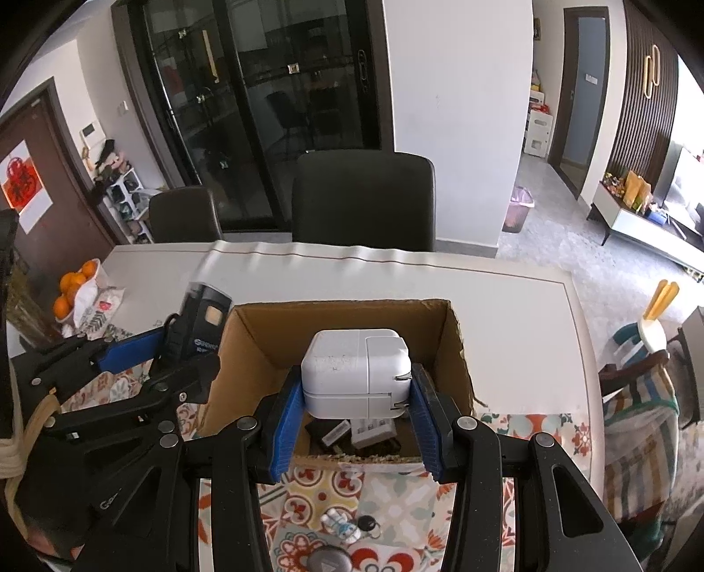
measured depth of the open cardboard box at column 458, row 335: 0.224 m
3D distance between the white power adapter at column 357, row 374 and the open cardboard box at column 458, row 335: 0.153 m
distance to the spot at pixel column 463, row 137 minus distance to the white power adapter at column 357, row 374: 0.875 m
nearer to lens (the spot at pixel column 327, row 294 / the spot at pixel column 458, row 187): the spot at pixel column 327, row 294
the spot at pixel column 280, row 292 depth: 0.484 m
the spot at pixel column 225, row 192/the spot at pixel column 306, row 369 farther from lens: the spot at pixel column 225, row 192
the spot at pixel column 453, row 269 camera depth: 0.476 m
